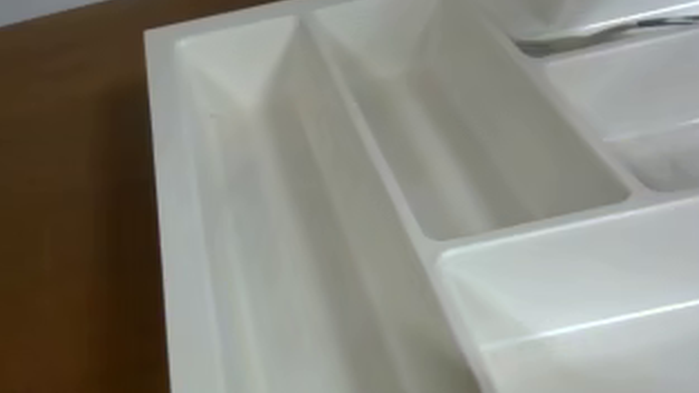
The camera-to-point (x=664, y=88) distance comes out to 37.6 cm.
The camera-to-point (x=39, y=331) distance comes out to 30.8 cm.
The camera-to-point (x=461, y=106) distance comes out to 41.4 cm.
